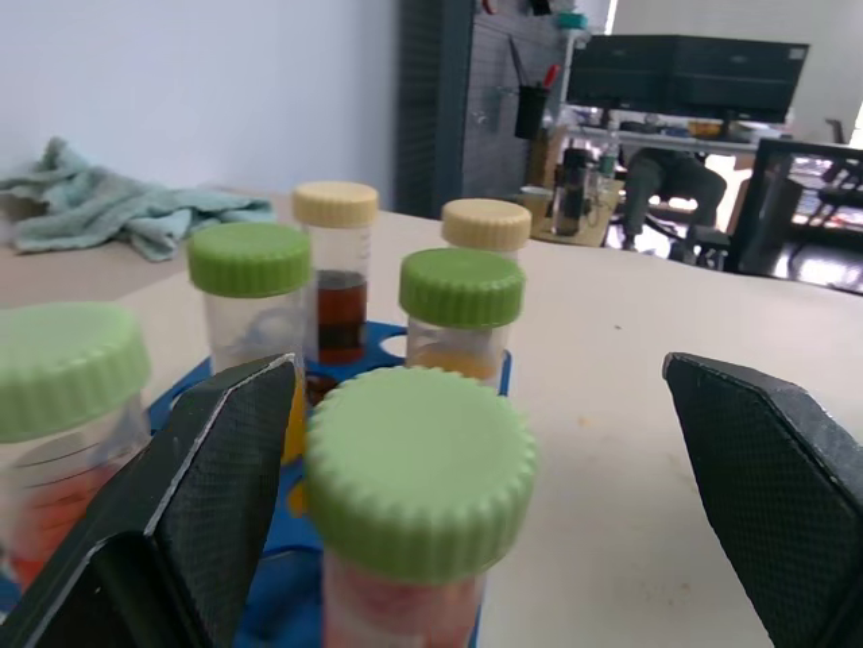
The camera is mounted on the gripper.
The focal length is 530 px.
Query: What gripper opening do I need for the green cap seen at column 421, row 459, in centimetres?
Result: 3.1
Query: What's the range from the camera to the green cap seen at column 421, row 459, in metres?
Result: 0.073
